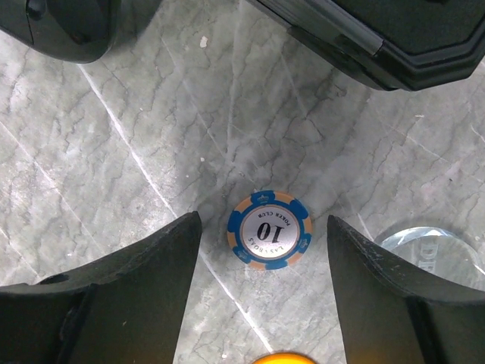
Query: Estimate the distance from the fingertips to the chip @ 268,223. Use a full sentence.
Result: Measured from the fingertips, the chip @ 268,223 is 0.6 centimetres away.
